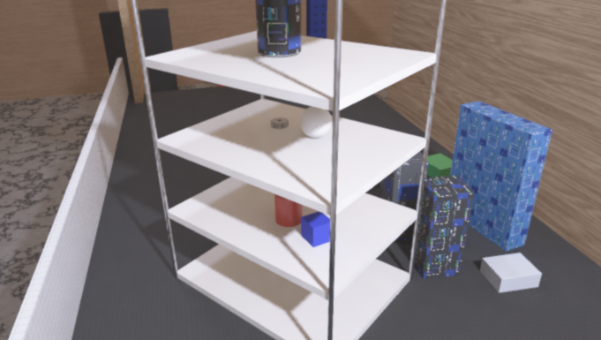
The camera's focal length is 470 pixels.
From the camera, how far is the box at x=510, y=272, in mm? Use a full sentence.
The box at x=510, y=272 sits 953 mm from the camera.

How far does the cylinder at x=287, y=212 sit from the can at x=278, y=18, in mm? Use a full sentence.
Measured point to point, the can at x=278, y=18 and the cylinder at x=287, y=212 are 333 mm apart.

Which one is closer up, pixel x=562, y=174 or the can at x=278, y=18? Use a full sentence.
In the depth comparison of pixel x=562, y=174 and the can at x=278, y=18, the closer one is the can at x=278, y=18.

The cylinder at x=287, y=212 is less than 600 mm from camera, true? Answer yes or no.
No.

what is distance of pixel x=506, y=188 to the camera
I need it in mm. Use a full sentence.
Pixel x=506, y=188 is at a depth of 1033 mm.

